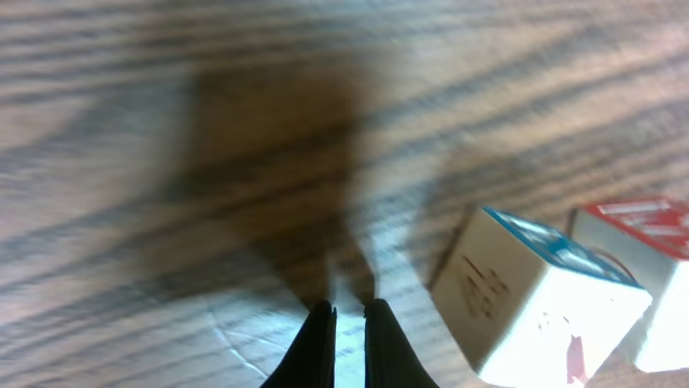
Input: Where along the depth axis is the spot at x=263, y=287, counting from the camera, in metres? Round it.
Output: About 0.09 m
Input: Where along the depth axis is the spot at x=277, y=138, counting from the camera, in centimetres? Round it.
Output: About 8 cm
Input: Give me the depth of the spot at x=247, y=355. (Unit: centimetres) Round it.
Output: About 10 cm
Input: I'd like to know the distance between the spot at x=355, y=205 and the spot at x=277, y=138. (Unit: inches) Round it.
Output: About 1 in
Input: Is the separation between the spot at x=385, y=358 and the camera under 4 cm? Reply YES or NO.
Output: NO
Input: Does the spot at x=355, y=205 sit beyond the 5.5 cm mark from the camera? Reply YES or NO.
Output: YES
